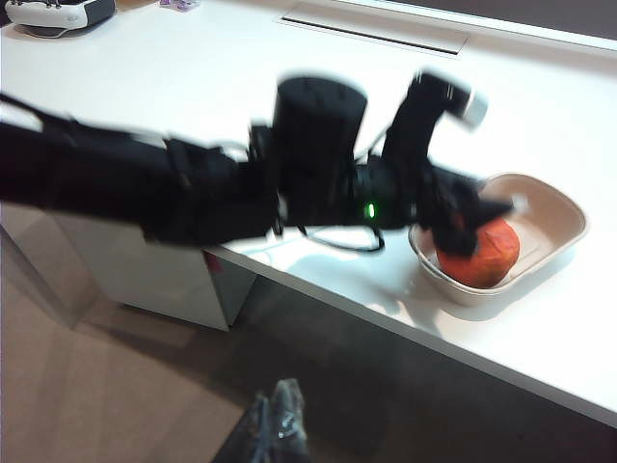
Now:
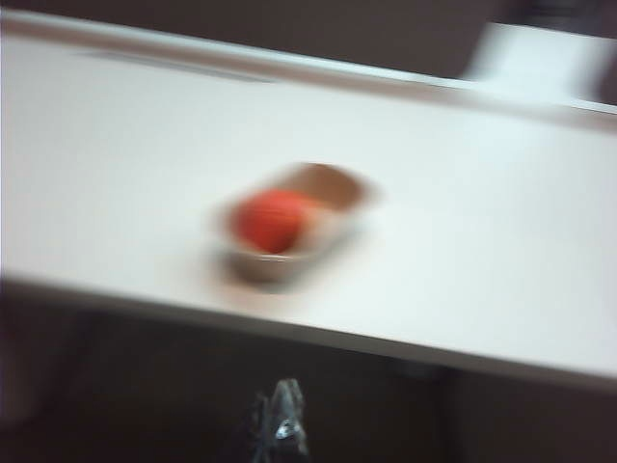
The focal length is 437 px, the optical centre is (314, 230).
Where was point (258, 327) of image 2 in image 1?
[442, 348]
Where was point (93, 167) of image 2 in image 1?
hidden
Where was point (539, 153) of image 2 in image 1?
out of view
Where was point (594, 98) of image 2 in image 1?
out of view
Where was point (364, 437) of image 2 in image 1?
[509, 427]
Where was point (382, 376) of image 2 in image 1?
hidden
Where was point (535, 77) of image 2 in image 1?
out of view
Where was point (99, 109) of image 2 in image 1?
hidden
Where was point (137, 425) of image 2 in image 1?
[298, 356]
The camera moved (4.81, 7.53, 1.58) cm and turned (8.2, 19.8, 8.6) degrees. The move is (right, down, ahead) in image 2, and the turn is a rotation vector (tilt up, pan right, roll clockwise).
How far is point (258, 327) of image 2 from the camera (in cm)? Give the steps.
Match in image 1: (442, 348)
Lens distortion: small
Without the rotation = (442, 348) rotated by (-8.2, -19.8, -8.6) degrees = (311, 402)
Parallax in y = 402 - 327 = 75 px
Pixels from centre = 402 - 230 = 172 px
Depth = (focal length * move down - pixels from centre * move ahead) / parallax = (437 * 7.53 - 172 * 1.58) / 75 = (3290.61 - 271.76) / 75 = 3018.85 / 75 = 40.3 cm
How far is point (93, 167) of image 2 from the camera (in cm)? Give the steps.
Match in image 1: hidden, so can't triangulate
Depth by eye ≈ 56.2 cm
